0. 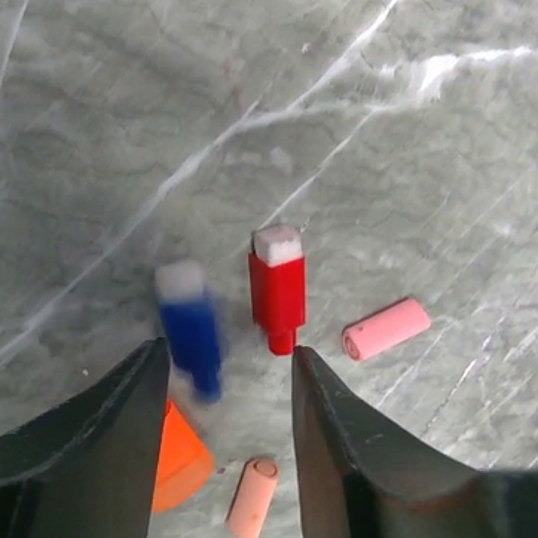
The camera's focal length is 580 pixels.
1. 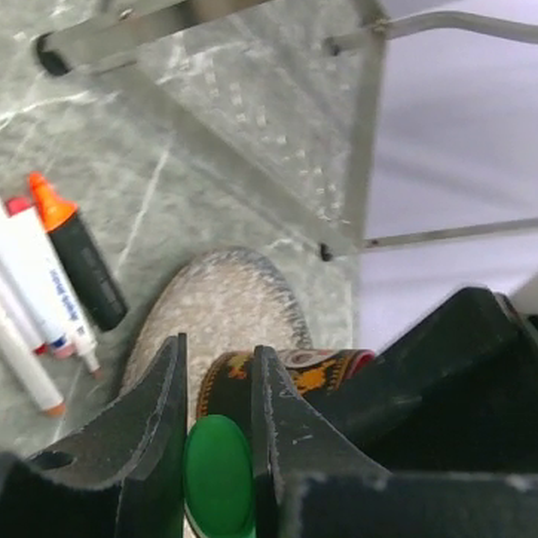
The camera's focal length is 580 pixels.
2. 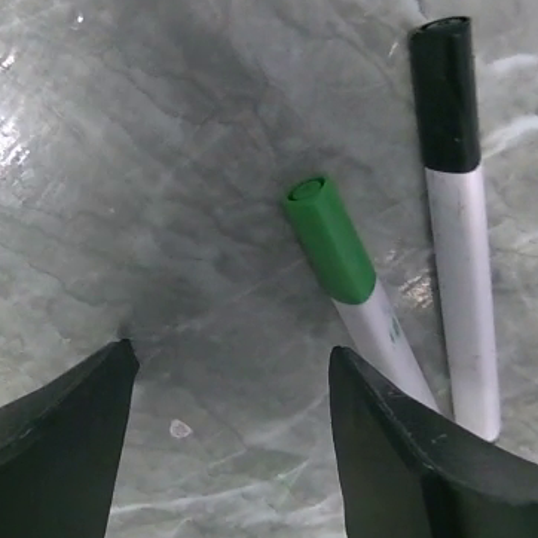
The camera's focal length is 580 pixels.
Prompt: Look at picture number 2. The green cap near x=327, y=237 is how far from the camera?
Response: It's 0.131m away.

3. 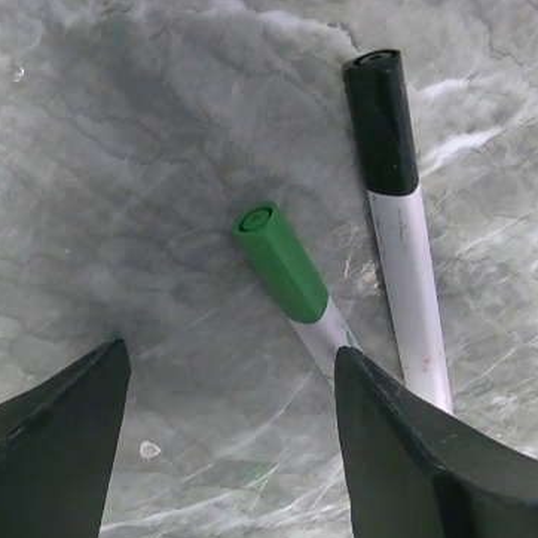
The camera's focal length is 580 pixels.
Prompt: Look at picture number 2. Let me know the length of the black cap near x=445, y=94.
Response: close to 0.032m

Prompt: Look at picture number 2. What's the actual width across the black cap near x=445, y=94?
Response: Maybe 0.012m.

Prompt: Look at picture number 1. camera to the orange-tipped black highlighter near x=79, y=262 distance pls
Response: Approximately 0.321m.

